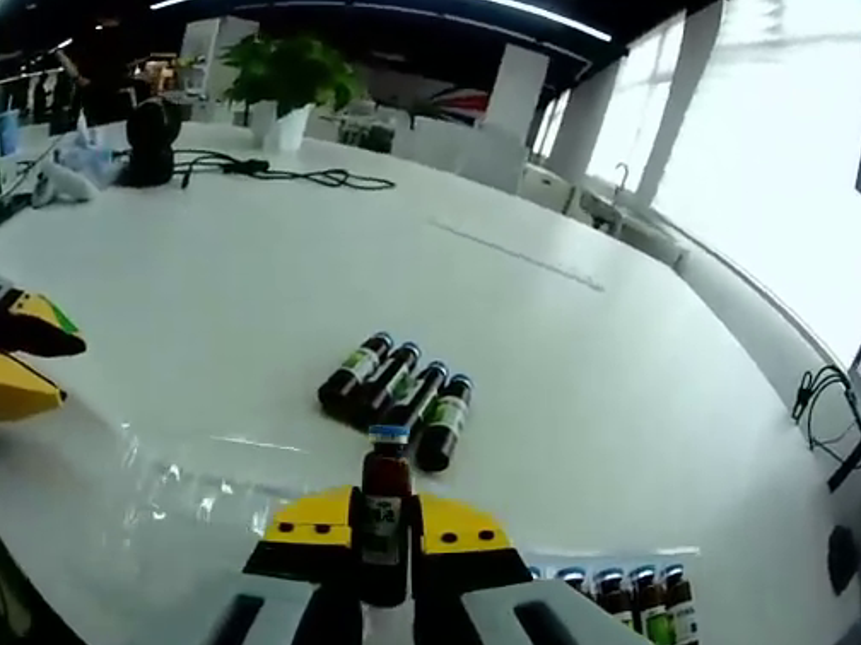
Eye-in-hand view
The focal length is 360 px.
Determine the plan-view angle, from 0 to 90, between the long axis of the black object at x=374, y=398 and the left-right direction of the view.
66 deg
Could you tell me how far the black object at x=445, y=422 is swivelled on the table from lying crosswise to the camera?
71 deg
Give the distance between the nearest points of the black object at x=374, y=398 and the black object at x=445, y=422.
2 cm
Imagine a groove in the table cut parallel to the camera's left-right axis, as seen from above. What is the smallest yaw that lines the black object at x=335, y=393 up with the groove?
68 deg
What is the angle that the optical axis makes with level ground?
31 deg
